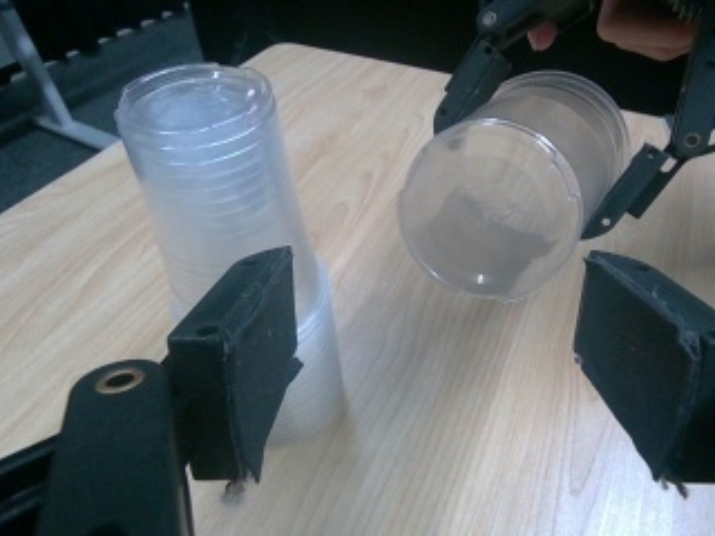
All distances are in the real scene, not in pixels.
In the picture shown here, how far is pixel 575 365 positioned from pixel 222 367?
27.2 cm

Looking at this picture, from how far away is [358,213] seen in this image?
0.404 meters

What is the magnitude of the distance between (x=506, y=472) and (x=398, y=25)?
114.9cm

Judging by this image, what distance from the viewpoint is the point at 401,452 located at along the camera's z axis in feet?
0.852

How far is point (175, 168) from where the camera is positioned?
15.4cm

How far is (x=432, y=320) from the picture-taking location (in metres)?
0.321

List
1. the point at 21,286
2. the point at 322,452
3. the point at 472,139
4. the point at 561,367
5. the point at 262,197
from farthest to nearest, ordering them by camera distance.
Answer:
1. the point at 21,286
2. the point at 561,367
3. the point at 322,452
4. the point at 262,197
5. the point at 472,139

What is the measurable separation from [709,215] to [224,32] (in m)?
1.430

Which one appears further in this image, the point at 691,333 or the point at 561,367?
the point at 561,367

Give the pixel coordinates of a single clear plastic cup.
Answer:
(506,184)

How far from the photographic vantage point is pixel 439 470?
9.92 inches

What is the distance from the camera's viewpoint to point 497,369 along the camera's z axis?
29.2cm

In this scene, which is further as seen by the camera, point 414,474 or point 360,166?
point 360,166

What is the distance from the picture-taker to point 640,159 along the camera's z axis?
0.155 meters

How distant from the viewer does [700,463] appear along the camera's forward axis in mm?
70

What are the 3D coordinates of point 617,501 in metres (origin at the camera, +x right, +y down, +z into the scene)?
(0.131, 0.118, 0.234)

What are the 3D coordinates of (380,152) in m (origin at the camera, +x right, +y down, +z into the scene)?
(0.023, -0.111, 0.467)

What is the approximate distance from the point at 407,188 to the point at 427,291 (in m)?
0.210
